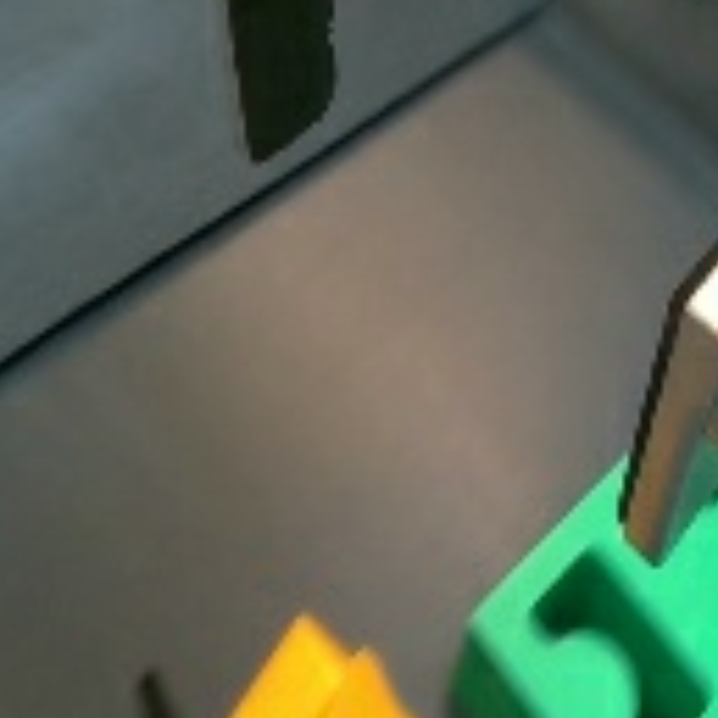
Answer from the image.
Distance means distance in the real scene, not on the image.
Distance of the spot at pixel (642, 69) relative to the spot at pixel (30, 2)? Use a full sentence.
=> The distance separating the spot at pixel (30, 2) and the spot at pixel (642, 69) is roughly 356 mm.
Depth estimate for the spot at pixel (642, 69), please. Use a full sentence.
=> From the viewpoint of this photo, the spot at pixel (642, 69) is 550 mm away.
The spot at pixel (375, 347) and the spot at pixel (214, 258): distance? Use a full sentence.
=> From the spot at pixel (375, 347) to the spot at pixel (214, 258) it is 91 mm.
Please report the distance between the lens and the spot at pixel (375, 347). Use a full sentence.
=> The depth of the spot at pixel (375, 347) is 433 mm.
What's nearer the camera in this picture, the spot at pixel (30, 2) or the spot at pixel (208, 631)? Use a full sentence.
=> In this photo, of the spot at pixel (30, 2) and the spot at pixel (208, 631), the one closer to the camera is the spot at pixel (208, 631).
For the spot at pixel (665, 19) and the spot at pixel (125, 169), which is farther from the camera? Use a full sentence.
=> Of the spot at pixel (665, 19) and the spot at pixel (125, 169), the camera is farther from the spot at pixel (665, 19).
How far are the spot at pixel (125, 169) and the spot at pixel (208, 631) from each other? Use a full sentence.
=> Between the spot at pixel (125, 169) and the spot at pixel (208, 631), the distance is 178 mm.
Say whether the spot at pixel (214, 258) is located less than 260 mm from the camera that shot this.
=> no
